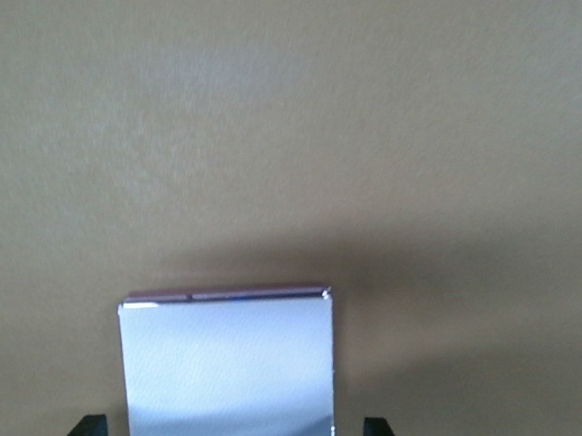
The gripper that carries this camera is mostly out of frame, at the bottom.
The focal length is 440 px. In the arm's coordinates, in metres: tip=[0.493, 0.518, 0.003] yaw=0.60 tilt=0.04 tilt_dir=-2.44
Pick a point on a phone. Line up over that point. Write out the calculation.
Phone: pixel (229, 367)
Spot straight below the gripper: (240, 428)
Error right in the image ≈ -0.003 m
Error up in the image ≈ 0.027 m
Image right, in the arm's axes = (cos(yaw), sin(yaw)) = (cos(0.60), sin(0.60)) = (0.825, 0.565)
Image up, in the arm's axes = (-sin(yaw), cos(yaw)) = (-0.565, 0.825)
Move = error right × image right + error up × image up = -0.003 × (0.825, 0.565) + 0.027 × (-0.565, 0.825) = (-0.018, 0.021) m
Goal = tip + move = (0.493, 0.518) + (-0.018, 0.021) = (0.475, 0.539) m
Length of the move = √((-0.018)² + 0.021²) = 0.028 m
Lined up already (within 0.02 m)? 0.028 ≥ 0.02, so no
